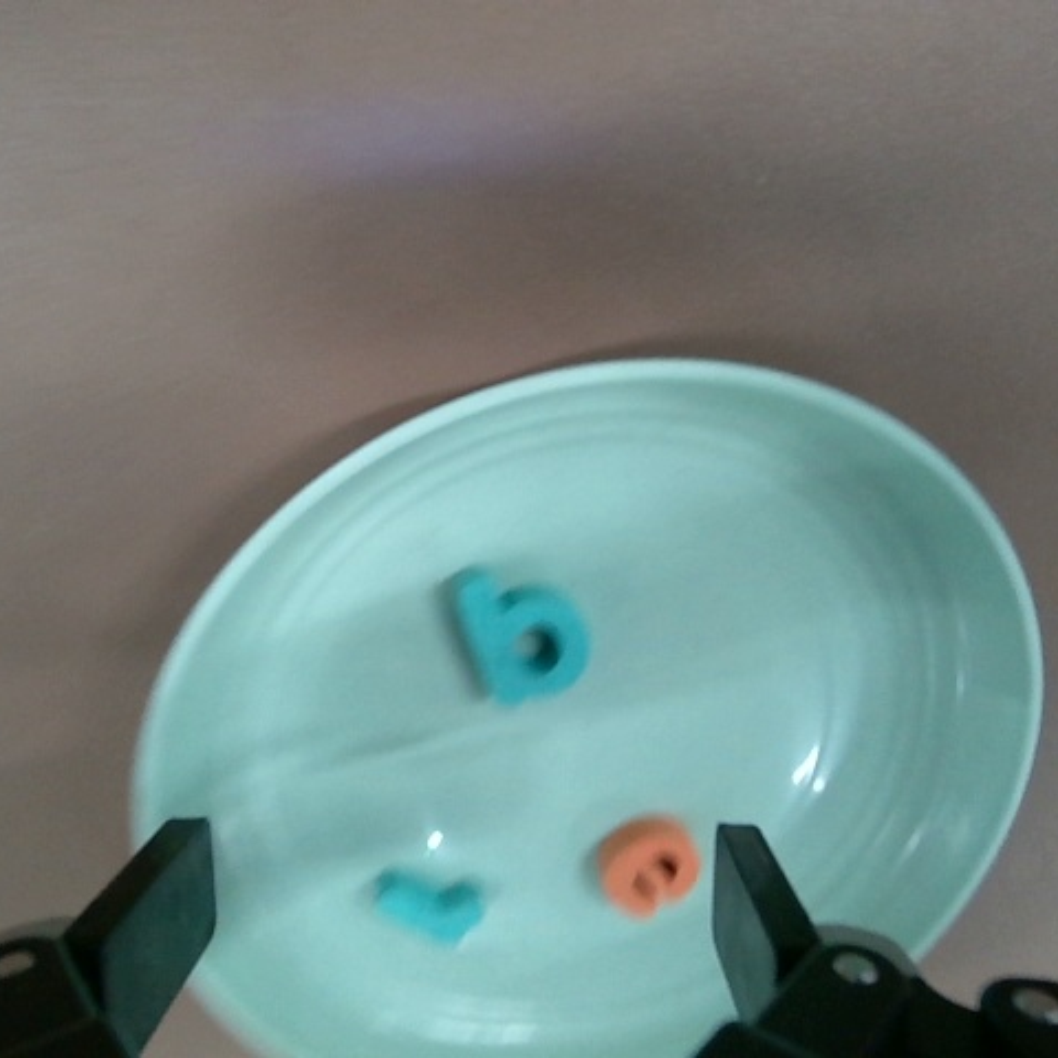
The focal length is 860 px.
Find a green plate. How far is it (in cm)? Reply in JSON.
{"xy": [922, 554], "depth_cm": 18.4}
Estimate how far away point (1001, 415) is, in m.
0.20
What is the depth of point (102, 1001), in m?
0.11
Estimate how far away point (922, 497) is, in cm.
17.4
